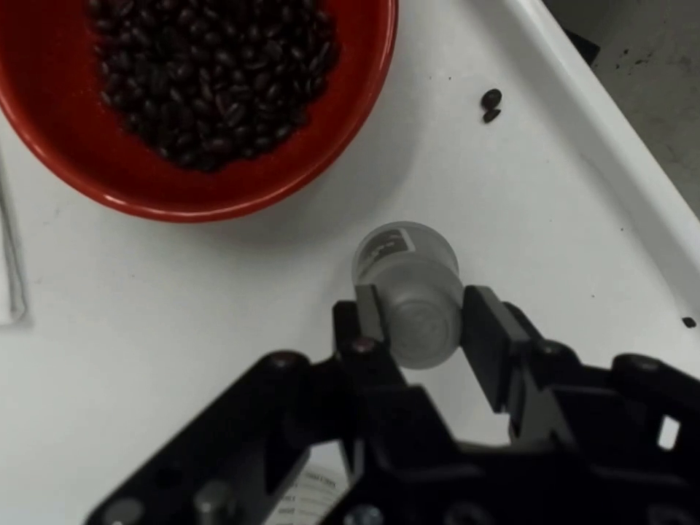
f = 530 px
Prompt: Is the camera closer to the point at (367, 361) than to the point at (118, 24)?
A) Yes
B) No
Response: A

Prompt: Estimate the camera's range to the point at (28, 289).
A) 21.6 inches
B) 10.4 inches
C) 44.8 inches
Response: B

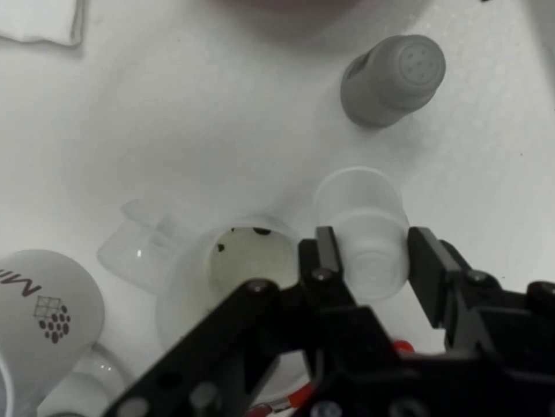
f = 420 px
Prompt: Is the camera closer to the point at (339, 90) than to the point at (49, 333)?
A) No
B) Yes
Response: A

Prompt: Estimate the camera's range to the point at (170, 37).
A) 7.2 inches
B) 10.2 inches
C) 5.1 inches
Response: B

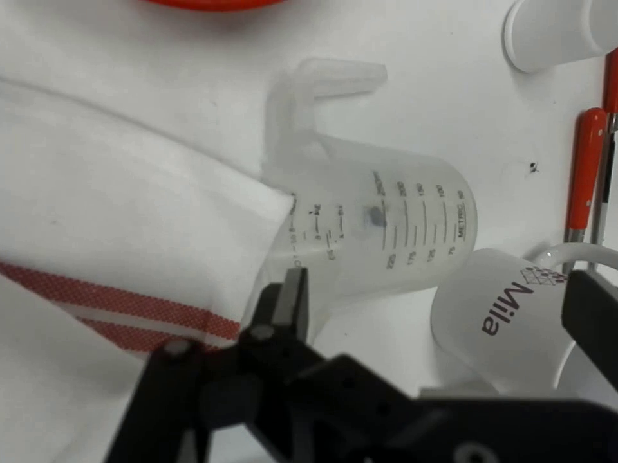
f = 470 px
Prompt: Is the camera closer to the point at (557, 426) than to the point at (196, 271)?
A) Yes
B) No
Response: A

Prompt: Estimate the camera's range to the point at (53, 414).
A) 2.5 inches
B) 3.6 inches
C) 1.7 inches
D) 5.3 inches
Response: D

